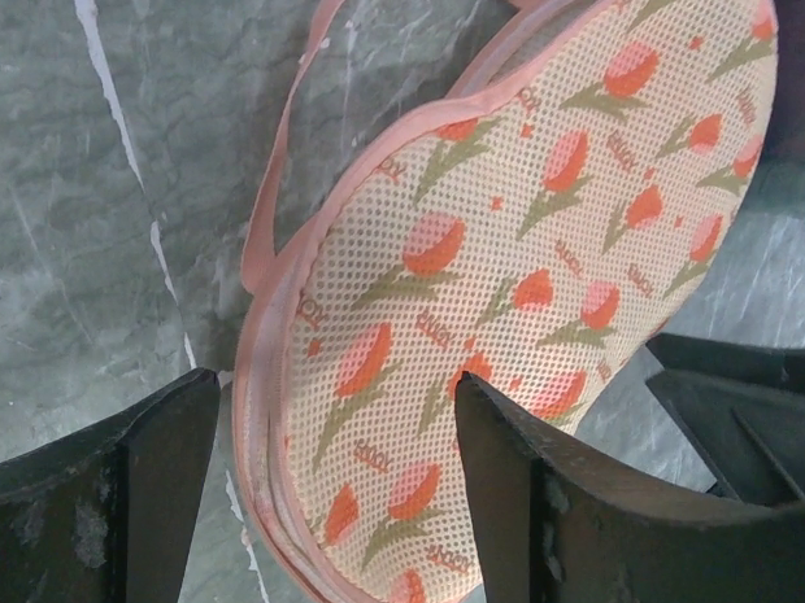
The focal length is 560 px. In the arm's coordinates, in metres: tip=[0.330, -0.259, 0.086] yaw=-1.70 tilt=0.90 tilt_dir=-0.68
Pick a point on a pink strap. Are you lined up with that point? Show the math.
Pink strap: pixel (257, 253)
Going straight down, the gripper lands at: (286, 358)
Gap right in the image ≈ 0.009 m, ignoring height (the point only appears left of the landing spot because of the viewpoint)
Gap up in the image ≈ 0.030 m
Image right, in the arm's axes = (cos(yaw), sin(yaw)) = (cos(-1.70), sin(-1.70)) = (-0.129, -0.992)
Image up, in the arm's axes = (-sin(yaw), cos(yaw)) = (0.992, -0.129)
Move = gap right × image right + gap up × image up = 0.009 × (-0.129, -0.992) + 0.030 × (0.992, -0.129) = (0.029, -0.013) m
New position = tip + move = (0.330, -0.259) + (0.029, -0.013) = (0.359, -0.272) m
Distance to move = √(0.029² + (-0.013)²) = 0.032 m
Lined up (within 0.02 m)? 0.032 ≥ 0.02, so no
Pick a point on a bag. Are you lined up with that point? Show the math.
Bag: pixel (503, 249)
Going straight down, the gripper lands at: (286, 358)
Gap right in the image ≈ 0.092 m
Gap up in the image ≈ 0.033 m
Image right, in the arm's axes = (cos(yaw), sin(yaw)) = (cos(-1.70), sin(-1.70)) = (-0.129, -0.992)
Image up, in the arm's axes = (-sin(yaw), cos(yaw)) = (0.992, -0.129)
Move = gap right × image right + gap up × image up = 0.092 × (-0.129, -0.992) + 0.033 × (0.992, -0.129) = (0.021, -0.096) m
New position = tip + move = (0.330, -0.259) + (0.021, -0.096) = (0.351, -0.355) m
Distance to move = √(0.021² + (-0.096)²) = 0.098 m
Lined up (within 0.02 m)? 0.098 ≥ 0.02, so no
